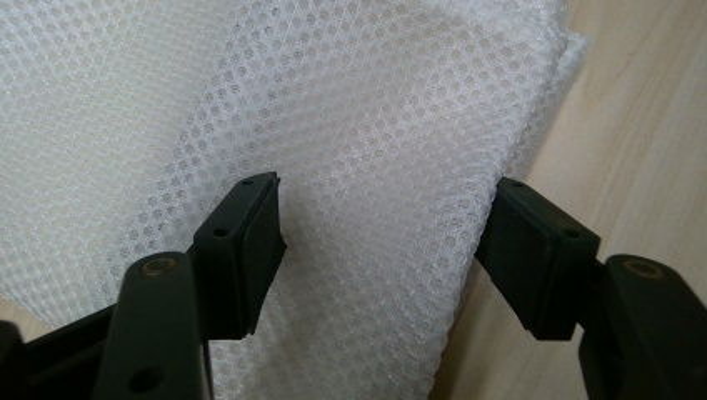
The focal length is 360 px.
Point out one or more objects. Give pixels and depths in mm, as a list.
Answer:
- bare bench (651, 125): 116 mm
- cloth (334, 125): 104 mm

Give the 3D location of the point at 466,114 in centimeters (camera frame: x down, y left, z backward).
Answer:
(-2.4, -3.1, -9.9)

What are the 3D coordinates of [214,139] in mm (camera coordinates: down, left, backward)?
(-18, 42, -109)

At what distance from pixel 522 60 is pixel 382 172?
1.86 inches

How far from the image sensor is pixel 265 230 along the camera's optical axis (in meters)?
0.086

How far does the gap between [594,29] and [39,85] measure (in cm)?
20.0

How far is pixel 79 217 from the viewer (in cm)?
11.2

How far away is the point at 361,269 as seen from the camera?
0.099 meters

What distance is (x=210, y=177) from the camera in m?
0.107

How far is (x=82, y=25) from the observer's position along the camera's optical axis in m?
0.135

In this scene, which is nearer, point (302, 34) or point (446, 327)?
point (446, 327)

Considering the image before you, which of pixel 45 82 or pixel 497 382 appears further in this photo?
pixel 45 82

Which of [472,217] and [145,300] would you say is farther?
[472,217]

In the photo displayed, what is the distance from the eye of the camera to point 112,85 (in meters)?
0.132

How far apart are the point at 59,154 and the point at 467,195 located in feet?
0.437

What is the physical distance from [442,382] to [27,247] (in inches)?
5.27

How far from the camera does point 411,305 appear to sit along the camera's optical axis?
94mm

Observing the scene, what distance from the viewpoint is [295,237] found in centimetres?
10.2
